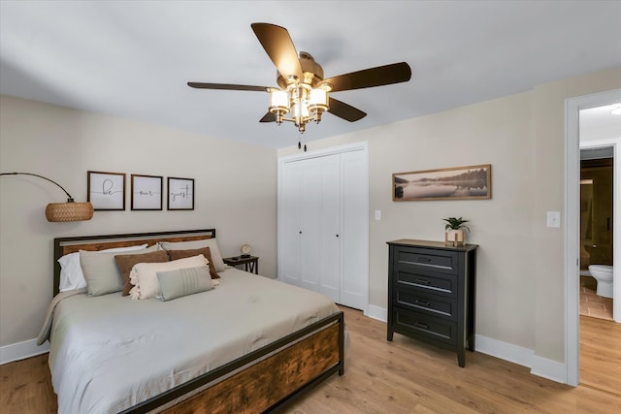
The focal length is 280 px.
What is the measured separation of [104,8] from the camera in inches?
55.6

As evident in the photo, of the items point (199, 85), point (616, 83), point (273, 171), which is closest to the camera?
point (199, 85)

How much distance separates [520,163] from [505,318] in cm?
141

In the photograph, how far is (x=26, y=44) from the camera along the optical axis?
5.63 feet

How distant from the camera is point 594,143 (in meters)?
3.54

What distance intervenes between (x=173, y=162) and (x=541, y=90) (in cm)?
383

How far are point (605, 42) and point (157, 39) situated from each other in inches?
107

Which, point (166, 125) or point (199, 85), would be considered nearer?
point (199, 85)

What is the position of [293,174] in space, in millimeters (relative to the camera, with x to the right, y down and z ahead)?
(-271, -526, 4496)

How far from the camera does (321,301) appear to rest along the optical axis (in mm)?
2301

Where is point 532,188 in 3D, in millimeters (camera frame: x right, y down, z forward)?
(1909, -159, 2430)

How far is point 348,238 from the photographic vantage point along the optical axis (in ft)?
12.4

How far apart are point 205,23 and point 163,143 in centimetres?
226

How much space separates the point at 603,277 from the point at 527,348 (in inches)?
109

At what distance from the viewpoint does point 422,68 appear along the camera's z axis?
2027 millimetres

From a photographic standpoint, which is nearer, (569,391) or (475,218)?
(569,391)

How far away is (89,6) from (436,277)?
9.87ft

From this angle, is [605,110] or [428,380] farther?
[605,110]

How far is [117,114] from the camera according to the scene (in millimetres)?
3021

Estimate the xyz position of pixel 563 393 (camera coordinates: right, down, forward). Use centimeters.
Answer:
(186, 137, 207)

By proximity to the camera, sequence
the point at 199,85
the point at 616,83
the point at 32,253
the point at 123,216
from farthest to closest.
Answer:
1. the point at 123,216
2. the point at 32,253
3. the point at 616,83
4. the point at 199,85

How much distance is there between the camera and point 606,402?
197cm

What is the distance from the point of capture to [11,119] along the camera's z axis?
2512mm
